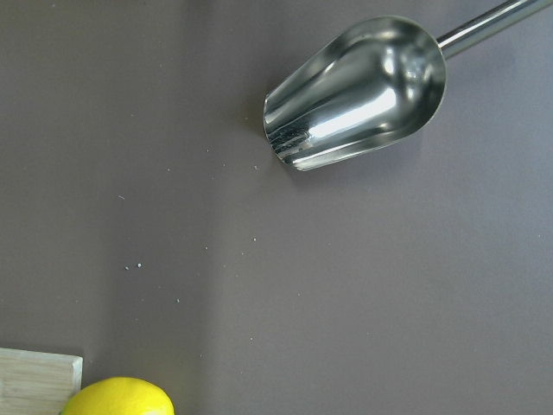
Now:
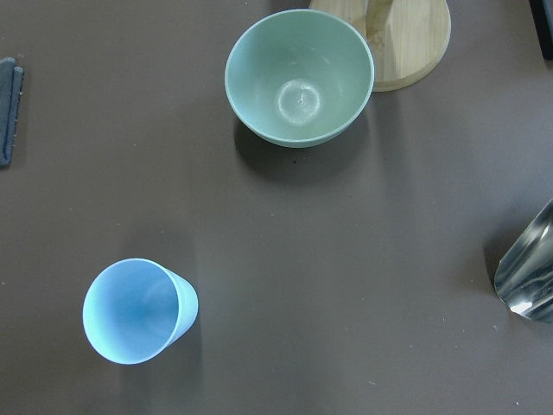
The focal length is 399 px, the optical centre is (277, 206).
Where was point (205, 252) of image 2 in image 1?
out of view
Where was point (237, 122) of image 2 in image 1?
out of view
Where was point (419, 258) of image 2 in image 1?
[200, 84]
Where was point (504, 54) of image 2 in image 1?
out of view
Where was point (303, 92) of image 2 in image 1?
out of view
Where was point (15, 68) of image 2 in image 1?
out of view
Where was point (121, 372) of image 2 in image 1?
out of view
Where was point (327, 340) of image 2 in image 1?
[86, 148]
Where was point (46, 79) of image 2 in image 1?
out of view
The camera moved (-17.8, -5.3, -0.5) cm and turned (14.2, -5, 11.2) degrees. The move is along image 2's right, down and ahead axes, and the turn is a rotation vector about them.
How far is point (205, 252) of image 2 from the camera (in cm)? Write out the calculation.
In image 1: out of view, so can't triangulate
Depth by eye ≈ 38.8 cm
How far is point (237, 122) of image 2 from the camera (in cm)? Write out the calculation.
In image 1: out of view, so can't triangulate
Depth by eye ≈ 41.6 cm
